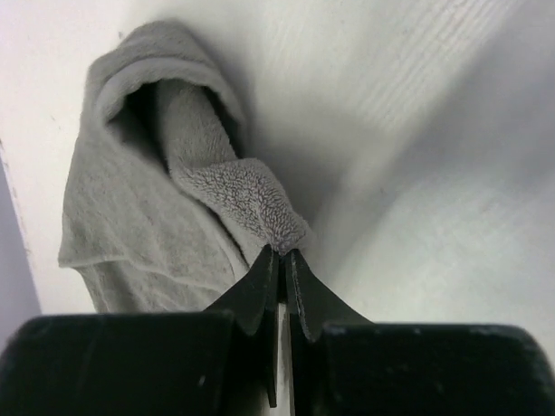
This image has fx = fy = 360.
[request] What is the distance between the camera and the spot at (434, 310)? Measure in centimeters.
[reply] about 17.6 cm
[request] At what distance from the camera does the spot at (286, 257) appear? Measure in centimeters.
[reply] about 12.9 cm
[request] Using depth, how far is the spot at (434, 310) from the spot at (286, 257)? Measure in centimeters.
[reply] about 9.6 cm
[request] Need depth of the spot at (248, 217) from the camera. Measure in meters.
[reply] about 0.157 m
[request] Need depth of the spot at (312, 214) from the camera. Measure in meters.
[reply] about 0.192 m
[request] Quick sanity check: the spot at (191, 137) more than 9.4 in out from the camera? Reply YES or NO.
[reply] NO
